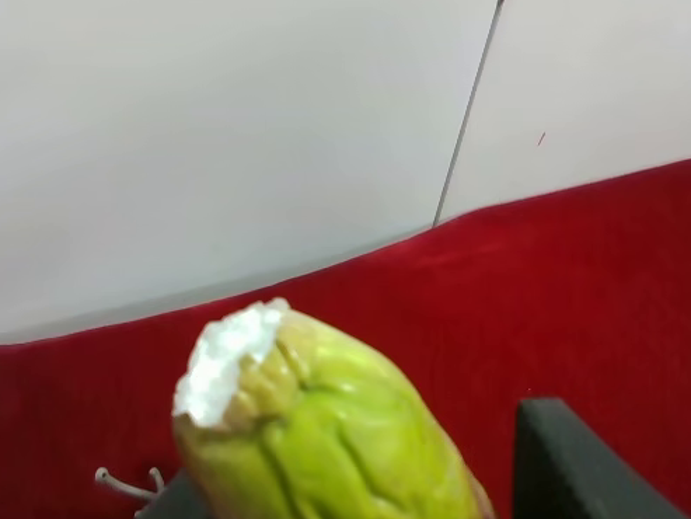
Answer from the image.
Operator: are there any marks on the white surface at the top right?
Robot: yes, there's a small red mark and a thin dark line running down it.
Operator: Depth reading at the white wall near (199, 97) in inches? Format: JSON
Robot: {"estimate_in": 18.4}
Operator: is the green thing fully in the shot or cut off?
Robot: it's cut off by the bottom edge of the photo.
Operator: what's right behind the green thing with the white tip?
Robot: the red cloth
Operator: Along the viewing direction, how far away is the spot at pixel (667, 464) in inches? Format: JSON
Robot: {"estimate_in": 18.8}
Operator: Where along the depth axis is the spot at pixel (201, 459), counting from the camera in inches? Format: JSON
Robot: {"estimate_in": 3.3}
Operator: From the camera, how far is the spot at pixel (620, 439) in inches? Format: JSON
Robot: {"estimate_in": 19.1}
